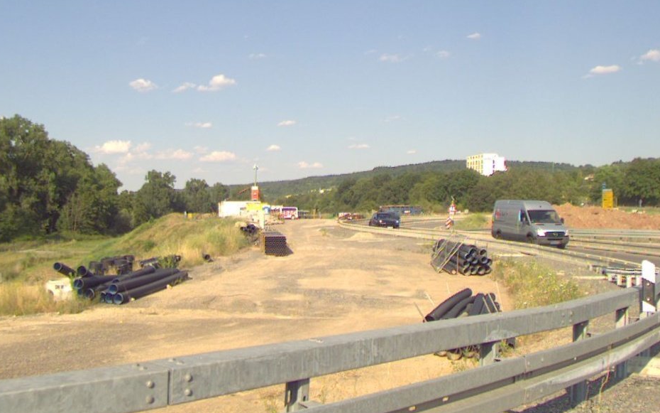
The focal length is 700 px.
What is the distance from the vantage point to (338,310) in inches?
807

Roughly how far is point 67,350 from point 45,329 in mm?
3776

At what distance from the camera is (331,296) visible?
76.1 feet

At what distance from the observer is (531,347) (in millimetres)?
12121

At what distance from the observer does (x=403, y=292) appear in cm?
2444

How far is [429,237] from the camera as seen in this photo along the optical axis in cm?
4927

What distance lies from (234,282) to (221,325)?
9328mm

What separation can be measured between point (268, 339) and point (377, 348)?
248 centimetres

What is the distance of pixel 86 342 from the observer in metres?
13.7

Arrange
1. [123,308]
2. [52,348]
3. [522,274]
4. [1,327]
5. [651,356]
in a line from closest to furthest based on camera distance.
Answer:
[651,356] → [52,348] → [1,327] → [123,308] → [522,274]

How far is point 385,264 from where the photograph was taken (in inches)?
1273

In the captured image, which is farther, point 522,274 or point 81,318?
point 522,274

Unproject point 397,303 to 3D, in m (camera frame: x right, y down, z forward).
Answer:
(2.01, 2.87, 21.71)

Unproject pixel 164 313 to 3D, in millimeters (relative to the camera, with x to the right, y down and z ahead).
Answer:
(-4877, 3027, 20257)

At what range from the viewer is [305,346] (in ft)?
45.6

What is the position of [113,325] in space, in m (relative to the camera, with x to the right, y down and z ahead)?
(-5.33, 2.82, 16.83)

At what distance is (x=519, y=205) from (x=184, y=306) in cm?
2513

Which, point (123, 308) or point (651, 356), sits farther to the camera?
point (123, 308)

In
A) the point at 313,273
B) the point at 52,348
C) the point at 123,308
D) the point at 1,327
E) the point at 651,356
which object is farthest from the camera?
the point at 313,273

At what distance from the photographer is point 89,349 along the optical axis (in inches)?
511

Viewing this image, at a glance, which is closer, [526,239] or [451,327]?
[451,327]

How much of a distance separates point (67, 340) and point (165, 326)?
3242 mm

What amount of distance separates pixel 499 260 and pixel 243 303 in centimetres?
1259
